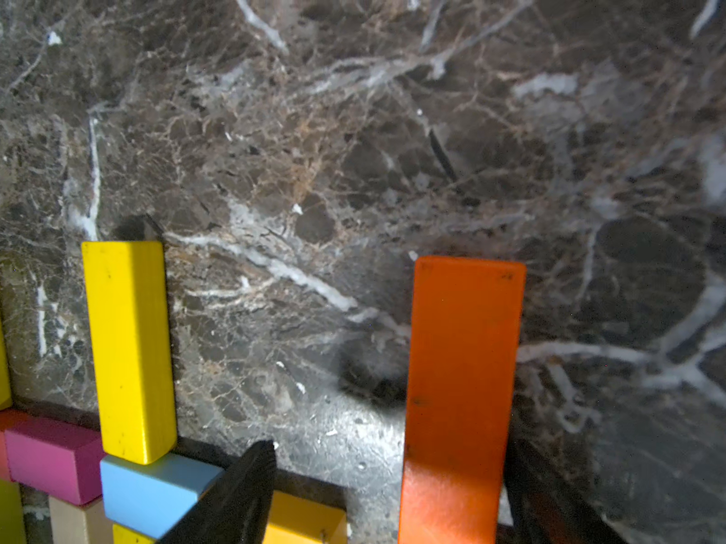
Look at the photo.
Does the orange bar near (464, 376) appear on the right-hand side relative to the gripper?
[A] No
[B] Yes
B
